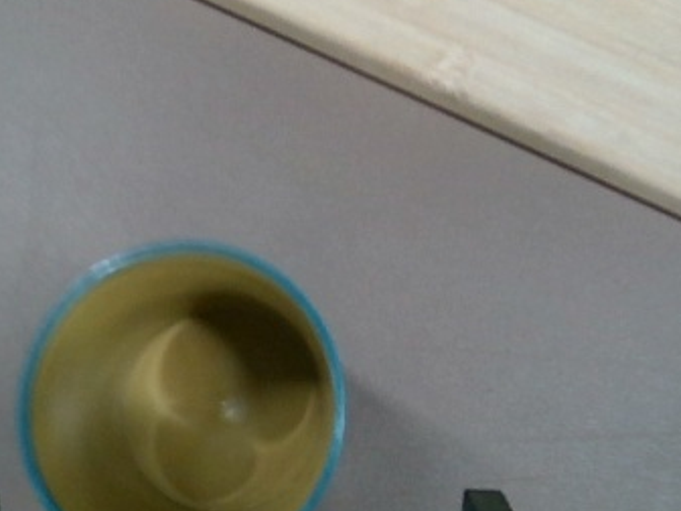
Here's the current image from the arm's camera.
- What's the camera's distance to the surface at (382, 439) in m? Round it. Number only.
= 0.29
- So how far is the surface at (382, 439) from the surface at (580, 394) in m? Round it. Number only.
= 0.07
- Are the camera and the surface at (266, 376) separated by more than 0.7 metres?
= no
- What's the spatial distance between the surface at (497, 347) and the surface at (657, 224) in m? Round it. Number only.
= 0.08
